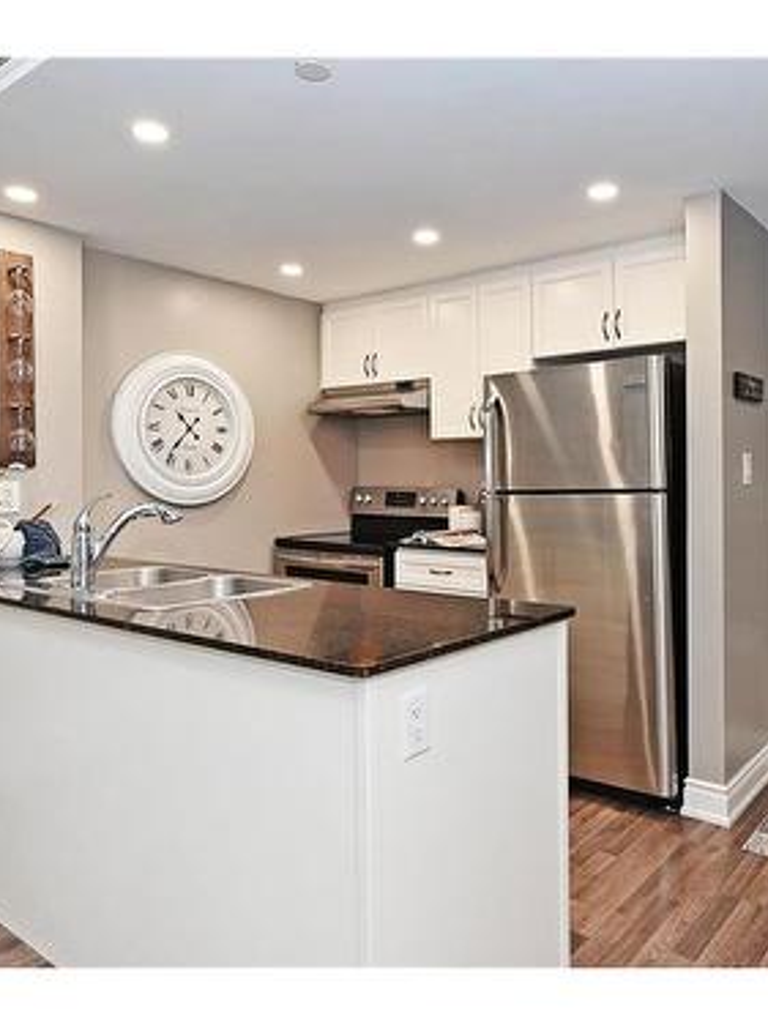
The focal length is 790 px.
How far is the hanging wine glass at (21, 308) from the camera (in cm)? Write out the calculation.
Endpoints: (19, 288), (19, 330)
Real size: about 15.4 cm
Size in pixels = 330 - 288 = 42 px
Depth = focal length * real size / size in pixels = 790 * 15.4 / 42 = 289.7 cm
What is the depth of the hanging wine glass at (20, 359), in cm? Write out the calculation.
Endpoints: (20, 334), (20, 391)
Real size: about 20.9 cm
Size in pixels = 391 - 334 = 57 px
Depth = focal length * real size / size in pixels = 790 * 20.9 / 57 = 289.7 cm
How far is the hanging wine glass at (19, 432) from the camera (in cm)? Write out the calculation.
Endpoints: (21, 405), (21, 466)
Real size: about 22.4 cm
Size in pixels = 466 - 405 = 61 px
Depth = focal length * real size / size in pixels = 790 * 22.4 / 61 = 290.1 cm
